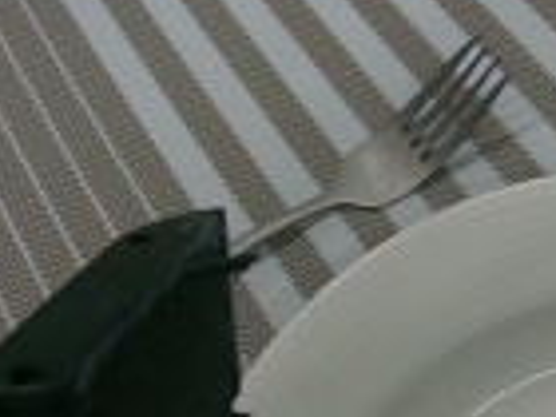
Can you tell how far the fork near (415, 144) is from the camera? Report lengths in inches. The depth of the fork near (415, 144) is 10.6 inches.
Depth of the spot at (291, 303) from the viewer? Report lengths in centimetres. Looking through the camera, the spot at (291, 303) is about 25.9 centimetres away.
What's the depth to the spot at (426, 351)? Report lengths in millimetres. Seen from the camera, the spot at (426, 351) lies at a depth of 210 millimetres.
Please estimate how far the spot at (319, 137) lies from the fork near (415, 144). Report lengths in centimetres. A string stretched from the spot at (319, 137) to the fork near (415, 144) would measure 3.2 centimetres.
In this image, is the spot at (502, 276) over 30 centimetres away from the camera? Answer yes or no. no
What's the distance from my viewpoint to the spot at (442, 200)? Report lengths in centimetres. The distance from the camera to the spot at (442, 200) is 25.7 centimetres.
